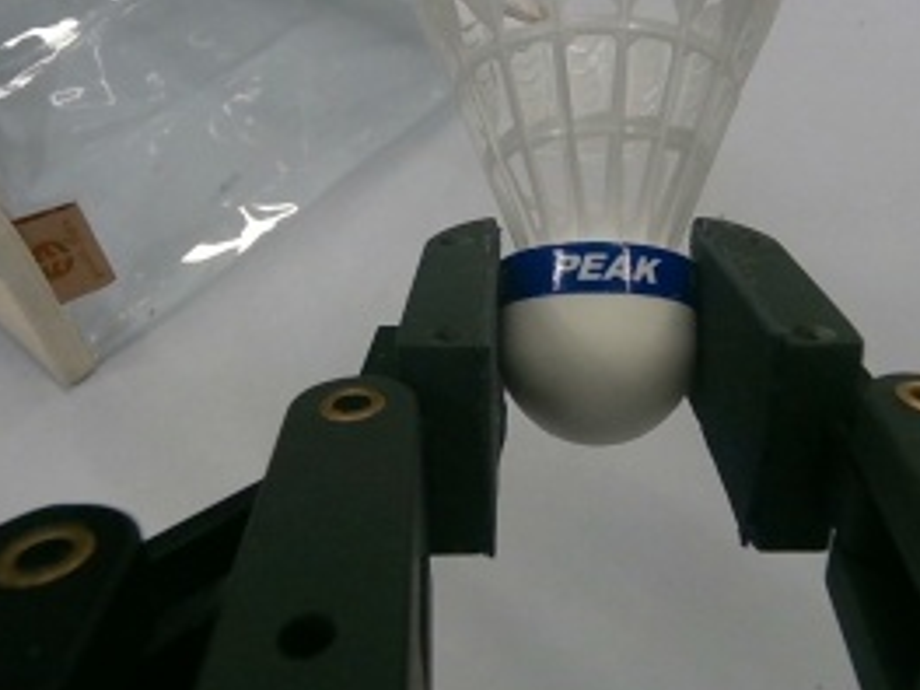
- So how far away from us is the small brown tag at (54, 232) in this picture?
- 22.1 cm.
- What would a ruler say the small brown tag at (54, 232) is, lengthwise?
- 2.7 cm.
